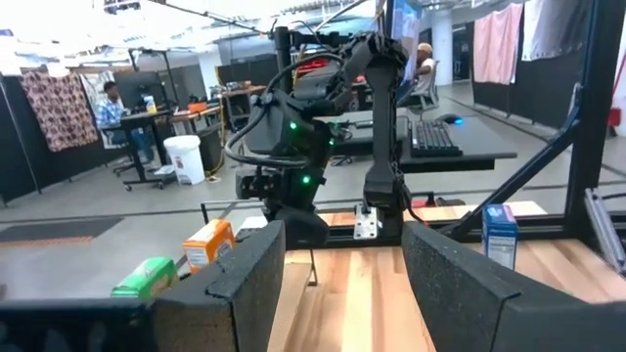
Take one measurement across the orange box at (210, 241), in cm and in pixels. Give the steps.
Actual size ~ 8.2 cm
Edge pixels: (187, 257), (231, 228)
Apparent size = sqrt((231 - 187)**2 + (257 - 228)**2) = 53 px
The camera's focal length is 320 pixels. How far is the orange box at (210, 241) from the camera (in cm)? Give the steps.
Distance = focal length * actual size / apparent size = 320 * 8.2 / 53 = 49.5 cm
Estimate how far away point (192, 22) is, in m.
4.891
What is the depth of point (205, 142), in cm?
437.2
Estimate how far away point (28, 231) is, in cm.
334.1
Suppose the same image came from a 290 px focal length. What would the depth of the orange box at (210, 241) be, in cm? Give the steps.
Distance = focal length * actual size / apparent size = 290 * 8.2 / 53 = 44.9 cm
